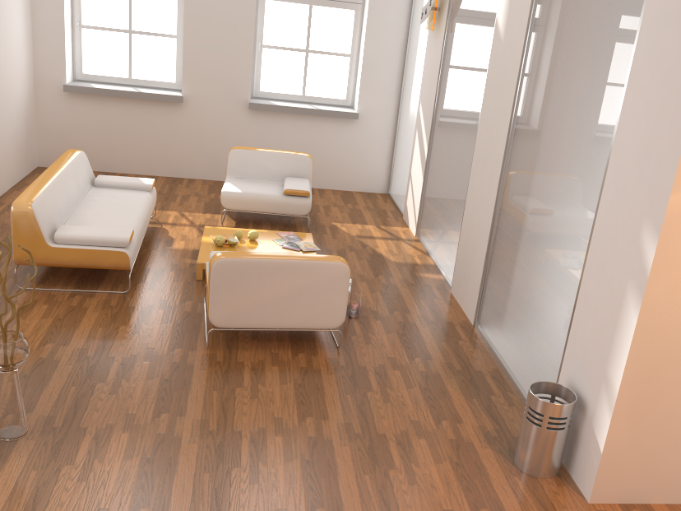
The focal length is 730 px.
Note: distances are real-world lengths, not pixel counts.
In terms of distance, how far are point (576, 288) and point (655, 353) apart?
2.24ft

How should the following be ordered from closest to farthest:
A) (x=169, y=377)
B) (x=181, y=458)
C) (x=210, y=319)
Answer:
(x=181, y=458) → (x=169, y=377) → (x=210, y=319)

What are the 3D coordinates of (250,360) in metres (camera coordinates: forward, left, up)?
(4.74, 0.58, -0.68)

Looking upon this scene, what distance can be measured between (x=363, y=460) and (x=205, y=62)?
6153 mm

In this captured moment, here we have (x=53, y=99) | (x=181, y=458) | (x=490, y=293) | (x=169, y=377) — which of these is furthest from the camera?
(x=53, y=99)

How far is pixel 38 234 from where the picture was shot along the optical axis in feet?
17.5

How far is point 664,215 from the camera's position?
315cm

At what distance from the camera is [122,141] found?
29.1 feet

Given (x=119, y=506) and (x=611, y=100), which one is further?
(x=611, y=100)

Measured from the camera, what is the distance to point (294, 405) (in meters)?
4.27

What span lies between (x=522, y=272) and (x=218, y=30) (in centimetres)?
536

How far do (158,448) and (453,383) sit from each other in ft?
6.37

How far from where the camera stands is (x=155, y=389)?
14.1 feet

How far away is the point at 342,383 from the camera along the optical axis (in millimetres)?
4570

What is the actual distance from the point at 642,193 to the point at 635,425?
1133 millimetres

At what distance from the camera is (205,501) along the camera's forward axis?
3382 millimetres

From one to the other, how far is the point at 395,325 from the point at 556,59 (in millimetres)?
2216

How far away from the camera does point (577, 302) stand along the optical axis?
3.91 metres

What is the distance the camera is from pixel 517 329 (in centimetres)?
479

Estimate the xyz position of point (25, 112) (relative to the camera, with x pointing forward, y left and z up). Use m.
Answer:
(8.27, 3.50, 1.59)

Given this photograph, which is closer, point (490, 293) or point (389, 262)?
point (490, 293)

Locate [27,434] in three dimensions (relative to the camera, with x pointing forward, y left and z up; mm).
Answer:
(3754, 1596, -912)

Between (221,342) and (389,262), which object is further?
(389,262)
